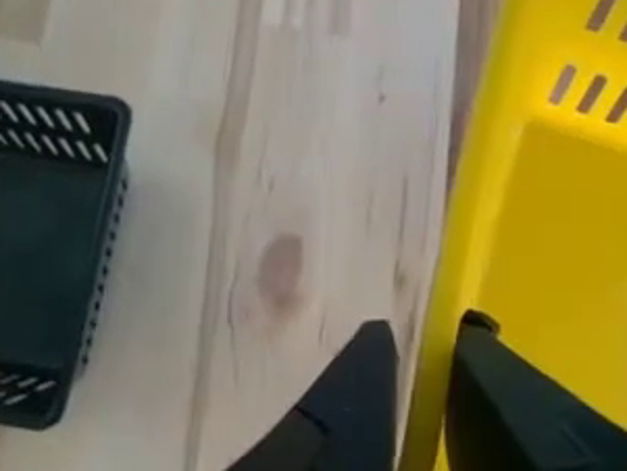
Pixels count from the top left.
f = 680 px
**How far into the scene is the point at <40, 105>, counting from the camera?
A. 9.0 centimetres
B. 24.5 centimetres
C. 14.9 centimetres**
B. 24.5 centimetres

**camera to the point at <353, 103> distance pls
A. 15.6 centimetres
B. 29.5 centimetres**
B. 29.5 centimetres

**Estimate the camera's range to the point at <592, 346>.
A. 6.8 centimetres
B. 28.7 centimetres
C. 14.0 centimetres
D. 58.7 centimetres**
C. 14.0 centimetres

**Find the distance between the point at <5, 9> and the camera.
A. 64.0 centimetres
B. 30.6 centimetres**
B. 30.6 centimetres

**What's the 3D distance the point at <40, 105> to the point at <353, 103>?
A. 3.2 centimetres
B. 12.5 centimetres
C. 6.4 centimetres**
B. 12.5 centimetres

**The point at <69, 63> closer than 10 centimetres to the lens?
A. Yes
B. No**
B. No

**How far does the point at <480, 438> sit from the point at <73, 153>?
A. 15.1 centimetres
B. 60.2 centimetres
C. 38.0 centimetres
D. 24.0 centimetres**
D. 24.0 centimetres

